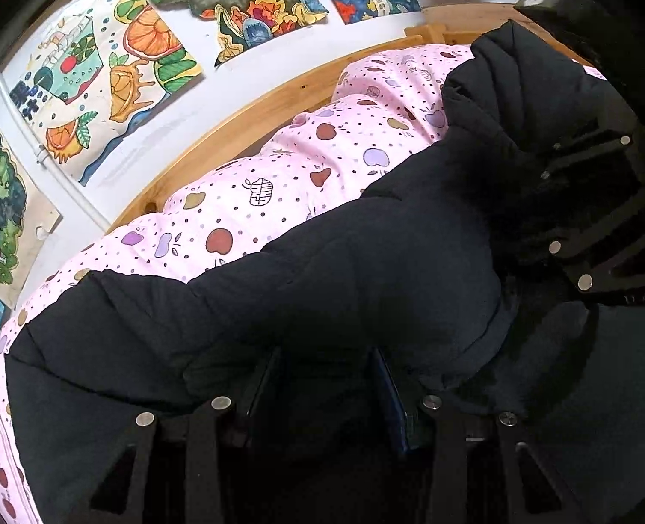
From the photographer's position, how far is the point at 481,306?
0.092 meters

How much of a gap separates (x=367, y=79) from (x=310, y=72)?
169 millimetres

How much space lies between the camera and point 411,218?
10.9 centimetres

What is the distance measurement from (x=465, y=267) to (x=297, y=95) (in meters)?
0.354

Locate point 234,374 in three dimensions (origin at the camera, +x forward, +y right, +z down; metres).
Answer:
(0.095, -0.036, 0.044)

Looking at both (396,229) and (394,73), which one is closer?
(396,229)

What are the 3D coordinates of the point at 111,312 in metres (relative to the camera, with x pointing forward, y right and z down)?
(0.100, -0.107, 0.023)

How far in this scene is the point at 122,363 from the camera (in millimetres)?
88

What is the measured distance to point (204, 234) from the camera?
14.6cm

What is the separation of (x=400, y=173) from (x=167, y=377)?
145 millimetres

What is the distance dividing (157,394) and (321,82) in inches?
16.53

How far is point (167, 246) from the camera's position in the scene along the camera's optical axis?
14.4 cm

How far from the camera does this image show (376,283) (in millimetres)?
101

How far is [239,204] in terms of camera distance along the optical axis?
151mm

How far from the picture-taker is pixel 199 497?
0.031m

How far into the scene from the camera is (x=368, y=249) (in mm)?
104

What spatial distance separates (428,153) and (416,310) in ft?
0.295

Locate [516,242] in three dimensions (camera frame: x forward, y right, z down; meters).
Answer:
(0.101, 0.092, -0.012)

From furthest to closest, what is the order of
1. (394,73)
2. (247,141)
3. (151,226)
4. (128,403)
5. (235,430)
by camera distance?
(247,141) → (394,73) → (151,226) → (128,403) → (235,430)

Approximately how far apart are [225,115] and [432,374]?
431 millimetres

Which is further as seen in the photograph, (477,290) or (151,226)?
(151,226)

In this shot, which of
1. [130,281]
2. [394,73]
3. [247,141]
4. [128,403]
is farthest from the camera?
[247,141]

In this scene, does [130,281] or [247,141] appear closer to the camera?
[130,281]
